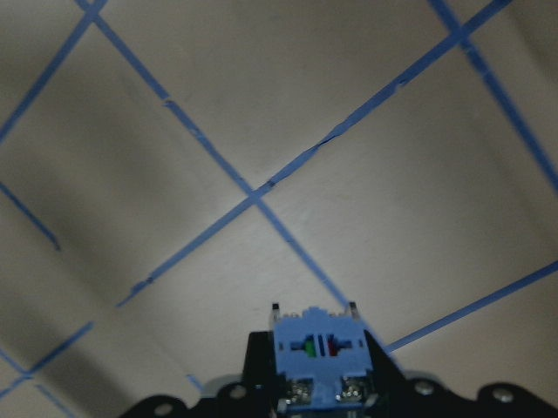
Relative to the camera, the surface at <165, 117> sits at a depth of 0.412 meters.
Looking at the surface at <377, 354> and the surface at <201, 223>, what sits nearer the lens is the surface at <377, 354>.
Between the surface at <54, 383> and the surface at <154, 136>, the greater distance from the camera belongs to the surface at <54, 383>.
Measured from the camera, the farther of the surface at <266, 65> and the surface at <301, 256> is the surface at <301, 256>.
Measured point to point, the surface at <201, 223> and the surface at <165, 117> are 0.120 meters apart.
